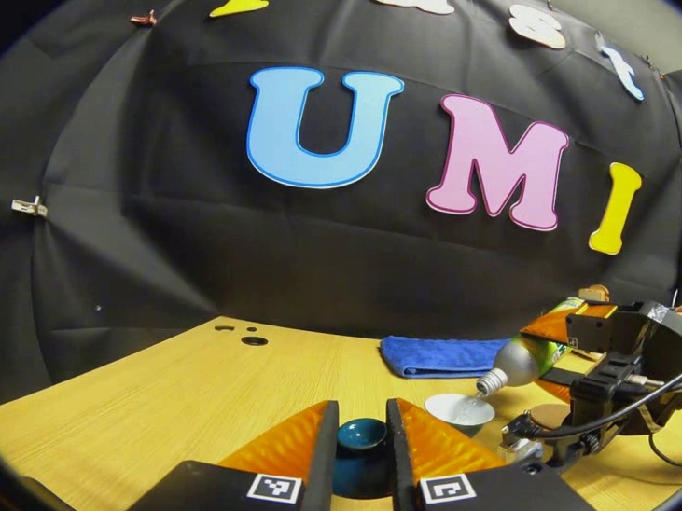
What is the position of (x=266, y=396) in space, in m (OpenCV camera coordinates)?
(-0.093, 0.191, 0.313)

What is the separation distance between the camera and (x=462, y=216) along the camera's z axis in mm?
599

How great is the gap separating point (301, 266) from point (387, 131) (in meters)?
0.375

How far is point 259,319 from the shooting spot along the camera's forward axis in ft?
2.159

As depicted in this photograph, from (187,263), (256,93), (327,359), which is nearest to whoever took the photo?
(327,359)

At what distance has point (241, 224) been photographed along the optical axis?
61.1 centimetres

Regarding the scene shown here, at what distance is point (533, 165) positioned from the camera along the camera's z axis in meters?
0.575

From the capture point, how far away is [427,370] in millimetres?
452

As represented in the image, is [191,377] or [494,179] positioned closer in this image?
[191,377]

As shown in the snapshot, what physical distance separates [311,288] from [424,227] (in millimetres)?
284

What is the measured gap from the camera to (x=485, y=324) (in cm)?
64.4

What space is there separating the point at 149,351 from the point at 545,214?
858 millimetres

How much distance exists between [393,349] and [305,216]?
0.346 meters

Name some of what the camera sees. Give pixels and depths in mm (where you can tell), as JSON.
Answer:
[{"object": "black cable", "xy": [646, 399]}, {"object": "folded blue towel", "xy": [442, 354], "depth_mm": 485}, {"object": "wooden table", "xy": [177, 398], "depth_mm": 259}, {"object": "bottle", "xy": [523, 358], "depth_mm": 249}, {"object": "dark teal teacup lid", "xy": [364, 446]}]

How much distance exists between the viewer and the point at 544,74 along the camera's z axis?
1.853 ft

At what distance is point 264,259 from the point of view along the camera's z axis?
0.626 meters

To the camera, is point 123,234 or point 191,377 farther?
point 123,234

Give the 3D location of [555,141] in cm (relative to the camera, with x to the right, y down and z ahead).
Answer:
(54.4, -34.6, 56.9)
